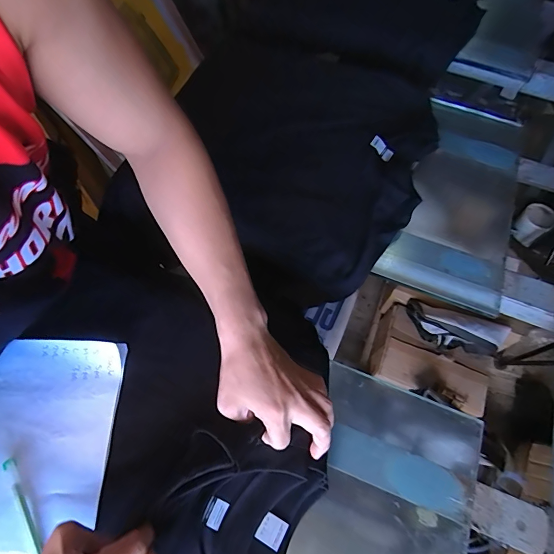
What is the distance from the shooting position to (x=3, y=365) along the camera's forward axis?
437 mm

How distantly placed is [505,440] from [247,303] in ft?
4.003

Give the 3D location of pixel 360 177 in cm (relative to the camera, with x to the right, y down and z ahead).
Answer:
(12.9, -15.5, 58.0)

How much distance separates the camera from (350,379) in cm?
47.5

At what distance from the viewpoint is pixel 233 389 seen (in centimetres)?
36.7

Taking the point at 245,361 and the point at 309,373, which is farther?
the point at 309,373

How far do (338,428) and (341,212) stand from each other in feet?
0.988

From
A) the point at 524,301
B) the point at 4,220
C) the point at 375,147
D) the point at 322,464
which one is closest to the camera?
the point at 4,220

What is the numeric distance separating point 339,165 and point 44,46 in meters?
0.442

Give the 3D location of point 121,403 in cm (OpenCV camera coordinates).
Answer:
(-18.0, 14.6, 43.0)

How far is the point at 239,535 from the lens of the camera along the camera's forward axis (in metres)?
0.381

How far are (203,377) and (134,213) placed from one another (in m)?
0.296

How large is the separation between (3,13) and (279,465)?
432 mm

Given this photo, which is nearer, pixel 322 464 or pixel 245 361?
pixel 245 361

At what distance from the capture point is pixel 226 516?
38.9 centimetres

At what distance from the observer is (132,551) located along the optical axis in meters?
0.302

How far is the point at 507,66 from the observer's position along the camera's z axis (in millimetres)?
763

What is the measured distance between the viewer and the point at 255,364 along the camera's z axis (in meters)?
0.369

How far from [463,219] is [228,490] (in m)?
0.992

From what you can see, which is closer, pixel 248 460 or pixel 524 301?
pixel 248 460

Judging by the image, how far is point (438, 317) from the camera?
1.041 meters

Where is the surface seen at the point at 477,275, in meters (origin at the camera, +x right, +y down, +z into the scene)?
(0.299, -0.002, 0.556)

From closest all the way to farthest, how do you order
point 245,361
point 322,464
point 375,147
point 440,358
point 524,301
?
point 245,361
point 322,464
point 524,301
point 375,147
point 440,358
